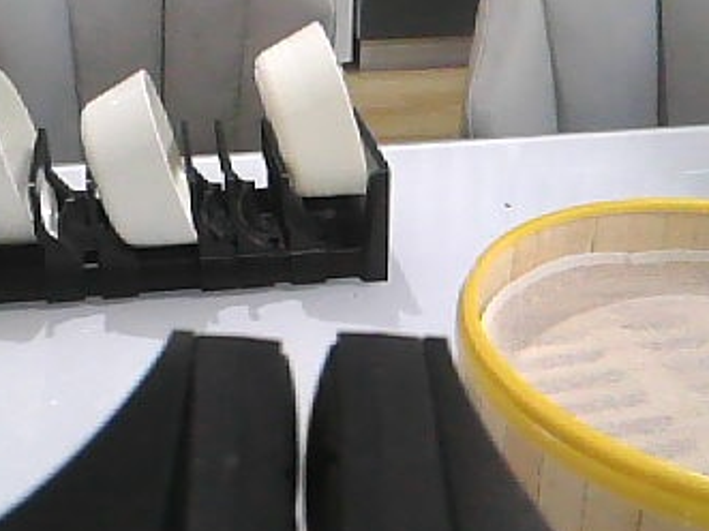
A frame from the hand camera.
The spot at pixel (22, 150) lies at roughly 26.1 inches from the camera.
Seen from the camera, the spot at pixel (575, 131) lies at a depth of 42.4 inches.
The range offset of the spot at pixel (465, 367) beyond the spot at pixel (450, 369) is 10.6 inches.
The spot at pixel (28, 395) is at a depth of 22.4 inches.
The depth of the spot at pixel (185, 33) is 57.5 inches.
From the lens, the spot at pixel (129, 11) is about 57.2 inches away.
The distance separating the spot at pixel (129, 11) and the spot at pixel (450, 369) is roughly 56.4 inches.
